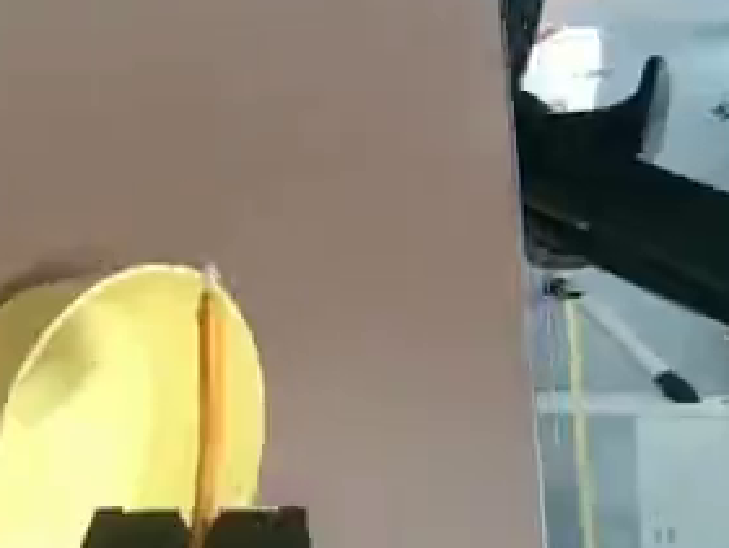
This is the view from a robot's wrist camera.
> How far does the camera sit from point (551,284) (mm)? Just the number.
2801
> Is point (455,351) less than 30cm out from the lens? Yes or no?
no
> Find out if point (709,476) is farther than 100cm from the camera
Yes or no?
yes
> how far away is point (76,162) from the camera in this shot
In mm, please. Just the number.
313
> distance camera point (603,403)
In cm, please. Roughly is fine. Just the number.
250
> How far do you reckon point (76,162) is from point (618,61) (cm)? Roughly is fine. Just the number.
251
